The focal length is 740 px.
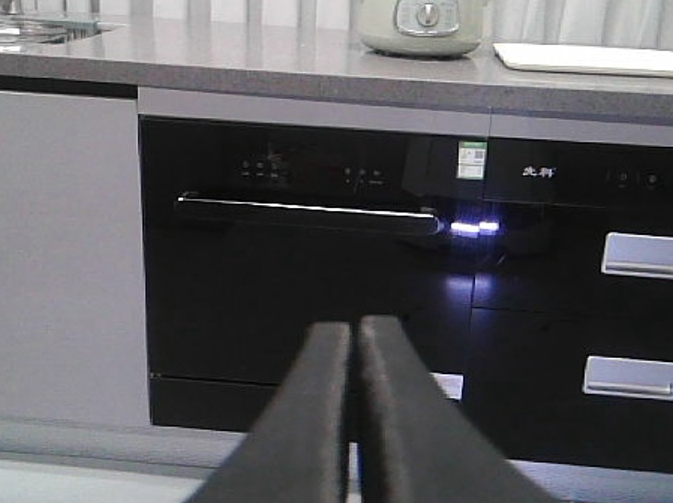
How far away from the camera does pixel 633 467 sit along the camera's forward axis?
1.437 meters

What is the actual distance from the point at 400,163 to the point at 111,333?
0.626 meters

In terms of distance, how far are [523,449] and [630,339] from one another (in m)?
0.297

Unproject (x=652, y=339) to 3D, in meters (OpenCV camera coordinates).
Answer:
(0.554, 0.152, 1.324)

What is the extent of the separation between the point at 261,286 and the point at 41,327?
1.403ft

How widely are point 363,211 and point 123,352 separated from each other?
1.771 feet

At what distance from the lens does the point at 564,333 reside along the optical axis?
133.6cm

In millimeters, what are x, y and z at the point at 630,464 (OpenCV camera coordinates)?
(549, 396, 1436)

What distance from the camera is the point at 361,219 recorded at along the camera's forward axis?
125.4 cm

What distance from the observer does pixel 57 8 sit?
181.9cm

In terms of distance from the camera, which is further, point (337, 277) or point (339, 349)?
point (337, 277)

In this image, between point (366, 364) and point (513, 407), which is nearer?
point (366, 364)

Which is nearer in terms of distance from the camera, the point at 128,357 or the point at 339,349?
the point at 339,349

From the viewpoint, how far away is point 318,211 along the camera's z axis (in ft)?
4.124

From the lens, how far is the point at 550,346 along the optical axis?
1.350 metres

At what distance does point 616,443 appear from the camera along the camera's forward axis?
55.89 inches

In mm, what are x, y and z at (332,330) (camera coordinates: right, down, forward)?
(-1, 13, 125)

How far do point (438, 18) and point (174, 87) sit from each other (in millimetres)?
483

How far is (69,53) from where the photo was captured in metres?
1.247

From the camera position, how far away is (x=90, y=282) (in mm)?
1371

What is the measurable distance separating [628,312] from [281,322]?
61.2 centimetres

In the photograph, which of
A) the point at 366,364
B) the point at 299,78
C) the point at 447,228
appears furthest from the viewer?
the point at 447,228

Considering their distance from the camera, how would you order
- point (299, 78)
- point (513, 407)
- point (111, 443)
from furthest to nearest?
point (111, 443) → point (513, 407) → point (299, 78)
